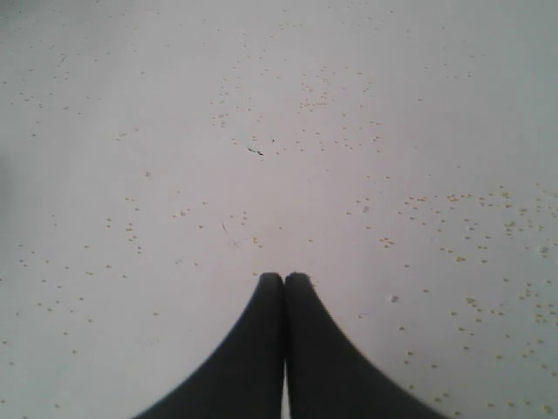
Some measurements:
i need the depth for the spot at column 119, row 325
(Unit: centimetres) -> 24.3 cm
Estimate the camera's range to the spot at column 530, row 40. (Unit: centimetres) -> 37.5 cm
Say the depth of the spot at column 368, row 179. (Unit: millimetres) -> 294 mm
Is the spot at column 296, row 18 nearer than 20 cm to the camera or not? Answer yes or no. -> no
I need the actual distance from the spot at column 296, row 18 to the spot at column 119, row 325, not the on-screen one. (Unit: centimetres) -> 34.1 cm
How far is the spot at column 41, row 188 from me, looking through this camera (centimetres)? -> 32.3 cm
